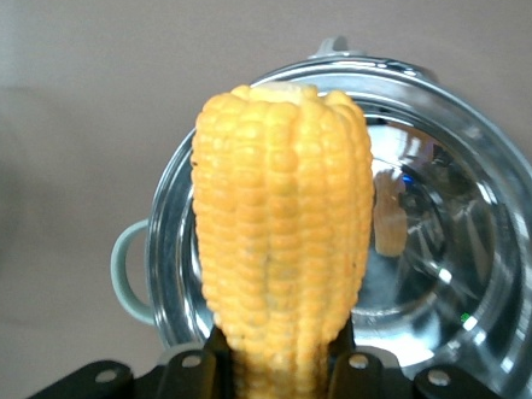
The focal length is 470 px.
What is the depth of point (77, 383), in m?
0.106
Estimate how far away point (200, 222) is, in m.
0.118
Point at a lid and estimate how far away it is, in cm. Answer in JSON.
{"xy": [468, 288], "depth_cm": 29.3}
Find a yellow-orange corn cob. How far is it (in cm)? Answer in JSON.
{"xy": [281, 158], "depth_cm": 10.7}
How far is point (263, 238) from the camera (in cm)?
11.1
